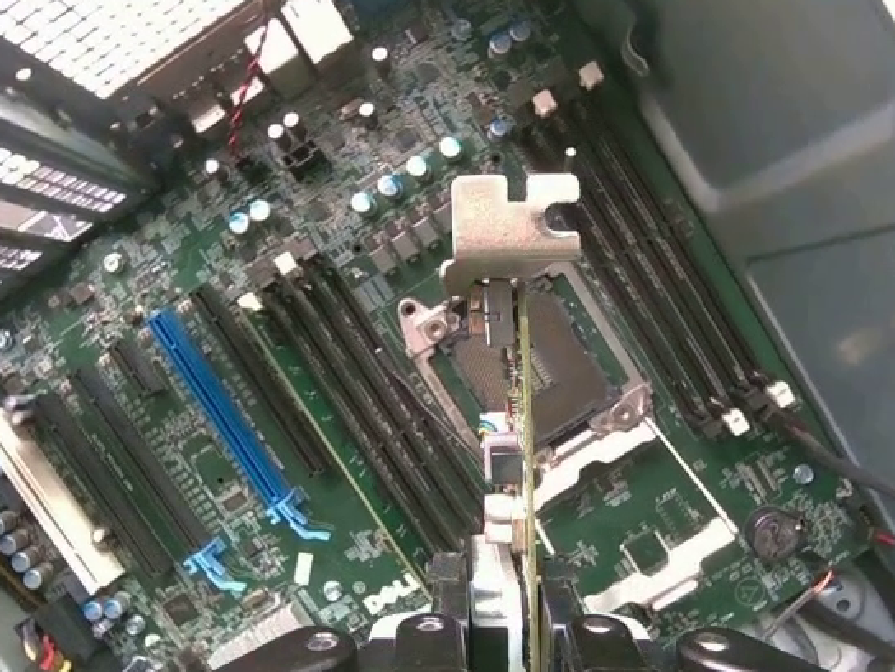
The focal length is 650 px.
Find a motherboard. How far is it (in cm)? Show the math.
Position in the image: (232, 424)
Edge pixels: (36, 590), (702, 226)
Size in the image = sqrt((702 - 36)^2 + (590 - 226)^2) = 759 px
True size: about 32.2 cm
Distance from the camera = focal length * true size / size in the image = 650 * 32.2 / 759 = 27.6 cm
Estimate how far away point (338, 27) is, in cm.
23.1
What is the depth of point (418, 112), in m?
0.261
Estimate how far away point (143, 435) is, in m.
0.274
